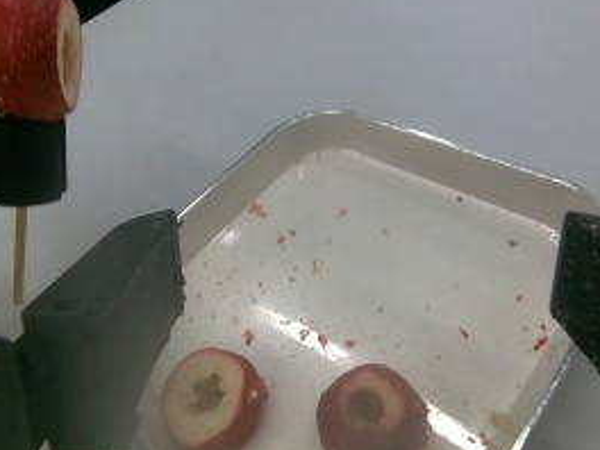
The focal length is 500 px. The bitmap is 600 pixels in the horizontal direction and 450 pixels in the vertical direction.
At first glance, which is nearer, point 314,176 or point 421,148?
point 421,148

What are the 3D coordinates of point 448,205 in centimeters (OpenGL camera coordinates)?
(5.9, 0.8, -19.2)

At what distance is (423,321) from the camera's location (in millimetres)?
164

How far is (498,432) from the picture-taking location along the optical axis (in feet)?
0.445

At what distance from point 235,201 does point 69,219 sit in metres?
0.100

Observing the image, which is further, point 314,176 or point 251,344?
point 314,176

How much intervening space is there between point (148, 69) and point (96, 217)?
0.144 metres

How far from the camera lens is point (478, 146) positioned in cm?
21.3

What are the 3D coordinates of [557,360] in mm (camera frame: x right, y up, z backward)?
(70, -37, -133)

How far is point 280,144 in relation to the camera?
23.2 cm

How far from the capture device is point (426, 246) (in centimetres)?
18.3

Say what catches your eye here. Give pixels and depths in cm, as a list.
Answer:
- metal tray [410, 132]: 20.3 cm

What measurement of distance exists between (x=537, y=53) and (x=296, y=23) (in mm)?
163

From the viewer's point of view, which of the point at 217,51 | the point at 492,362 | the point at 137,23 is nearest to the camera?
the point at 492,362

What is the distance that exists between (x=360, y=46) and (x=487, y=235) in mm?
164

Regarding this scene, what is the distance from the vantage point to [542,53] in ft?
0.791

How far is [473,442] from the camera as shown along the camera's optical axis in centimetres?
13.7

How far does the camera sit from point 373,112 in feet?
0.820
